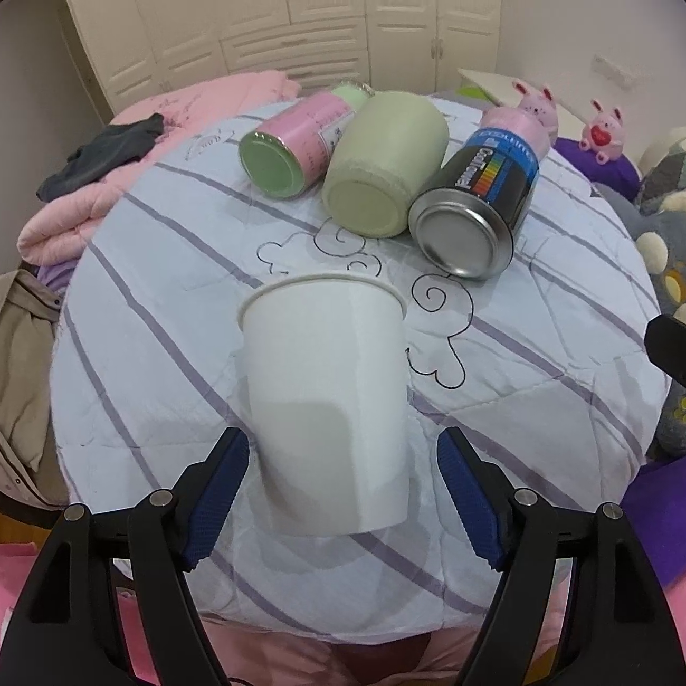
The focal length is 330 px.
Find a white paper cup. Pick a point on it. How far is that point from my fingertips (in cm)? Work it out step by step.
Where the fingertips would meet: at (339, 431), depth ≈ 13.1 cm
White paper cup: at (325, 339), depth ≈ 10.7 cm
Ahead = object depth − fingertip depth = 10.7 − 13.1 = -2.4 cm
Right of the fingertips ≈ -0.5 cm
Down from the fingertips ≈ -3.7 cm
Distance = √(ahead² + right² + down²) = √((-2.4)² + (-0.5)² + (-3.7)²) = 4.4 cm
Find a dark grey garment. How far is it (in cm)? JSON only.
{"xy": [120, 144], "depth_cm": 64.6}
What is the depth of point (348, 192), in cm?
17.9
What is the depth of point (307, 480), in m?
0.098
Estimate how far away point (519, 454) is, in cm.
13.3
